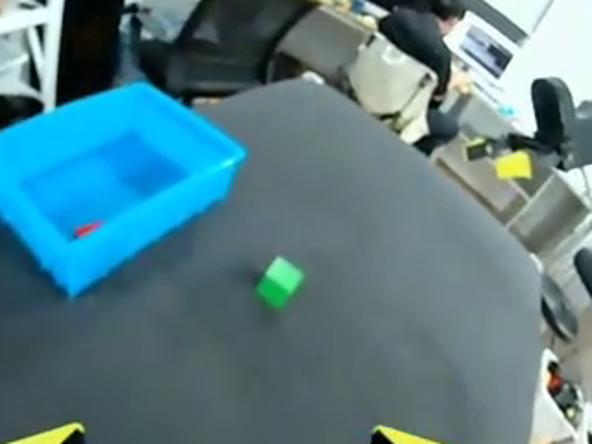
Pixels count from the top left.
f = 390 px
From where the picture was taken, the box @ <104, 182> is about 38.7 centimetres away.
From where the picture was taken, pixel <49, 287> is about 28.1 centimetres away.
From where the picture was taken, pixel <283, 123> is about 65.6 centimetres away.
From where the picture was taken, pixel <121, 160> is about 42.2 centimetres away.
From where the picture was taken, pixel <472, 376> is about 44.1 centimetres away.
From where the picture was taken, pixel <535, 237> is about 257.5 centimetres away.
